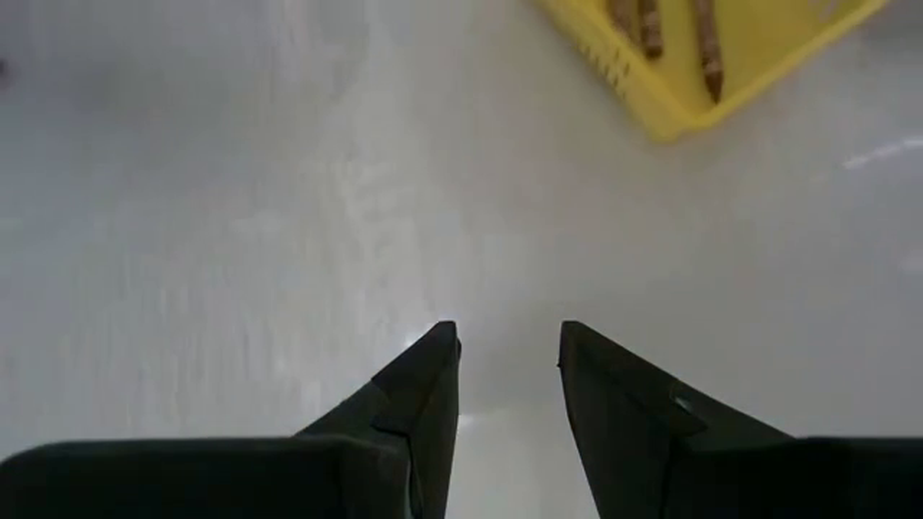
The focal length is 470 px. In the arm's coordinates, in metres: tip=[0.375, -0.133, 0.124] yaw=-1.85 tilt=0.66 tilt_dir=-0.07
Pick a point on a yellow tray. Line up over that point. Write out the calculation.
Yellow tray: pixel (773, 30)
Going straight down, the gripper lands at: (527, 375)
Error right in the image ≈ 0.121 m
Error up in the image ≈ 0.153 m
Image right, in the arm's axes = (cos(yaw), sin(yaw)) = (cos(-1.85), sin(-1.85)) = (-0.276, -0.961)
Image up, in the arm's axes = (-sin(yaw), cos(yaw)) = (0.961, -0.276)
Move = error right × image right + error up × image up = 0.121 × (-0.276, -0.961) + 0.153 × (0.961, -0.276) = (0.114, -0.159) m
New position = tip + move = (0.375, -0.133) + (0.114, -0.159) = (0.489, -0.292) m
Distance to move = √(0.114² + (-0.159)²) = 0.196 m
Lined up before the move (within 0.02 m)? 0.196 ≥ 0.02, so no
